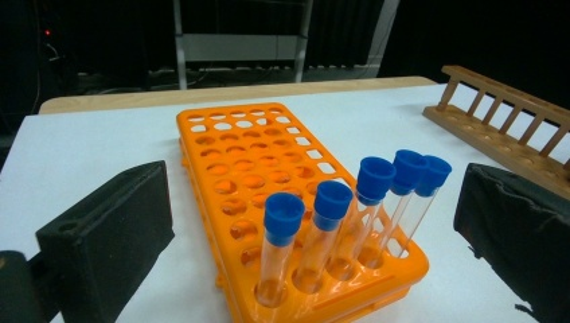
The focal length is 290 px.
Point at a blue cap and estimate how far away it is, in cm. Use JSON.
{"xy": [284, 205], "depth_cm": 12.2}
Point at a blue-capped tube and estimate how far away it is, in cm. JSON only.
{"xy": [334, 198], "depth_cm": 13.3}
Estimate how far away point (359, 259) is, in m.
0.183
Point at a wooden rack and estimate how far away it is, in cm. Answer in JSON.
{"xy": [528, 162], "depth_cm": 38.6}
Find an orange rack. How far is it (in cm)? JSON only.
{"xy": [254, 155], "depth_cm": 26.0}
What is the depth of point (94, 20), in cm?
149.2
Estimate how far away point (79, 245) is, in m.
0.054
